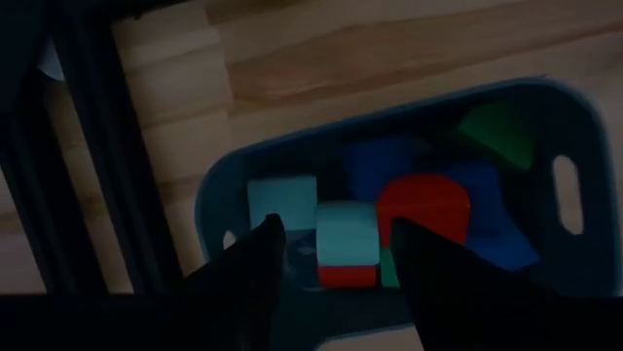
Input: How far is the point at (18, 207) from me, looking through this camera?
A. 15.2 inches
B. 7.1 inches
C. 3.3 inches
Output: B.
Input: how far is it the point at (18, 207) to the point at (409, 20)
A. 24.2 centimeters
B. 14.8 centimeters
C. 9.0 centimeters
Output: A.
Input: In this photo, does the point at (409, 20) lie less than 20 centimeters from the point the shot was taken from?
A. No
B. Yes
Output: B.
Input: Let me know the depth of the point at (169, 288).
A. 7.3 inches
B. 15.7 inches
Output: A.
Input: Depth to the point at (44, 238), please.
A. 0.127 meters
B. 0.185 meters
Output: B.
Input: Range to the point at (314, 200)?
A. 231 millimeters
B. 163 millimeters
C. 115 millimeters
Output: B.
